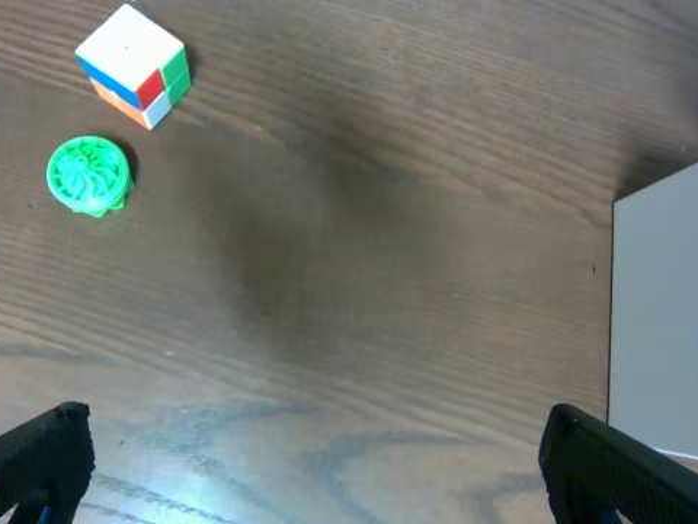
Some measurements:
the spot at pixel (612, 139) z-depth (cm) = 41.7
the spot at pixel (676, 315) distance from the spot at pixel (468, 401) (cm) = 14.1
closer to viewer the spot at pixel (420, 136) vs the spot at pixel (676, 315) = spot at pixel (676, 315)
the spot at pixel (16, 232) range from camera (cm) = 30.4
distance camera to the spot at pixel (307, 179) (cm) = 35.5
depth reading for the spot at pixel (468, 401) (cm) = 34.0
